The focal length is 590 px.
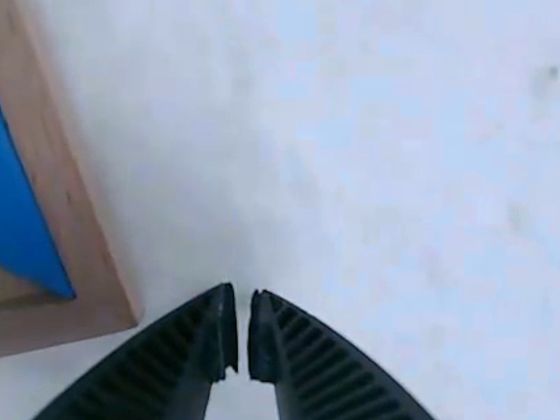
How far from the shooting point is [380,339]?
0.135 m

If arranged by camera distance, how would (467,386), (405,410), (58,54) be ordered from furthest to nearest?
1. (467,386)
2. (58,54)
3. (405,410)

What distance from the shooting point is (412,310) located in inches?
5.21

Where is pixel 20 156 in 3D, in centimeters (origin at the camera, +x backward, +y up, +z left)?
(-11.2, 1.0, 4.9)

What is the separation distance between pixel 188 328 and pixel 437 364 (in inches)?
2.35

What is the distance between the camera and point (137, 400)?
9.5 cm

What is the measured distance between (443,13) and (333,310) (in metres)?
0.065

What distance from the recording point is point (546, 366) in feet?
0.452

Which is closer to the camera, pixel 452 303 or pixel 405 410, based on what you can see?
pixel 405 410

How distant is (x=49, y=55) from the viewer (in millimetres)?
113

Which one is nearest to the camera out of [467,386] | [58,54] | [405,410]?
[405,410]

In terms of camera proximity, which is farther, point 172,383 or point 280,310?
point 280,310

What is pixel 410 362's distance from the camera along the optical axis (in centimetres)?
13.7

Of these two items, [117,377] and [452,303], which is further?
[452,303]

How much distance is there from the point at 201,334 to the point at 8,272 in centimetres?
4.7

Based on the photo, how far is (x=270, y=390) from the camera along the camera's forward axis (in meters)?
0.140

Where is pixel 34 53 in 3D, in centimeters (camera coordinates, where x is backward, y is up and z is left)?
(-10.6, 2.8, 4.4)

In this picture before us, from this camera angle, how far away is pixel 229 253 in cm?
12.7

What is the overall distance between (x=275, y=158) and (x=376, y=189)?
22 mm

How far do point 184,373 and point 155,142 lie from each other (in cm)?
4.6

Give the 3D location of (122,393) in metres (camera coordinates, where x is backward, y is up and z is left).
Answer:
(-0.096, -0.030, 0.026)

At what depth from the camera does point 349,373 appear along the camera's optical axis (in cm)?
10.3

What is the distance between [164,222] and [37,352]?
4.6 centimetres
